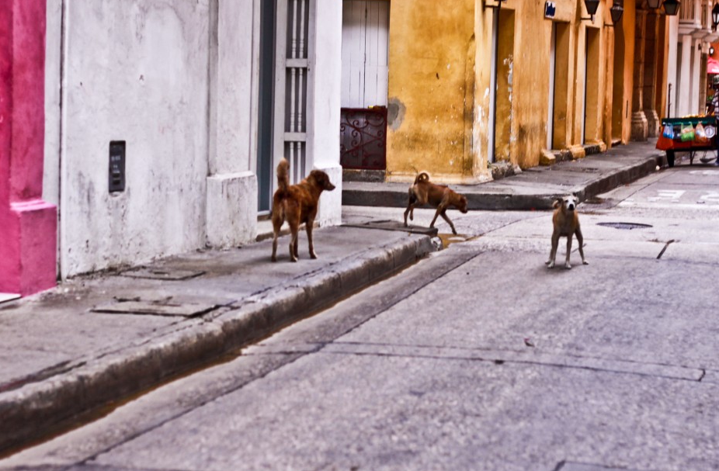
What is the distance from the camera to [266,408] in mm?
6640

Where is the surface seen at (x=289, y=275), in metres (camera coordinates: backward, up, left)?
(-10.26, -0.31, 0.54)

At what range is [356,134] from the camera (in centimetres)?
2050

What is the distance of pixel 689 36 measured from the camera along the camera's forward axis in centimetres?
4532

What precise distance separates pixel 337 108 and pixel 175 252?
12.9 feet

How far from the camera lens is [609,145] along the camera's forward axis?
31.4m

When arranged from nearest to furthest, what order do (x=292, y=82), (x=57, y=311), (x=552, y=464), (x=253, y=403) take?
(x=552, y=464) < (x=253, y=403) < (x=57, y=311) < (x=292, y=82)

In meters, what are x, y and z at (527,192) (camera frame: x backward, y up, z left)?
(-18.63, 0.60, -2.34)

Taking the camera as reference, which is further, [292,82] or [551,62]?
[551,62]

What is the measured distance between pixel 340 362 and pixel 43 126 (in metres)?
2.85

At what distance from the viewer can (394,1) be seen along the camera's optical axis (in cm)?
1997

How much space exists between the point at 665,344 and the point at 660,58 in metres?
31.4

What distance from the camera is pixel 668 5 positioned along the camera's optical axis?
34664mm

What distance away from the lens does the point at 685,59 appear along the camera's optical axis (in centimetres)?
4489

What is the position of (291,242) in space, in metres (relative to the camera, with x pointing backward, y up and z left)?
(-11.02, -0.06, 0.56)

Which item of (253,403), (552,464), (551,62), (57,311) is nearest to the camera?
(552,464)

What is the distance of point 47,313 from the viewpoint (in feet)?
27.3

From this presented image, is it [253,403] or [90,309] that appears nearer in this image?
[253,403]

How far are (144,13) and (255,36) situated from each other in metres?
2.18

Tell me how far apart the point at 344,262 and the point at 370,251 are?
79 cm

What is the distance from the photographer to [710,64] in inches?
2243

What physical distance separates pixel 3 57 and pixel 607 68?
2420cm

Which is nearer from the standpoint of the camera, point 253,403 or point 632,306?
point 253,403
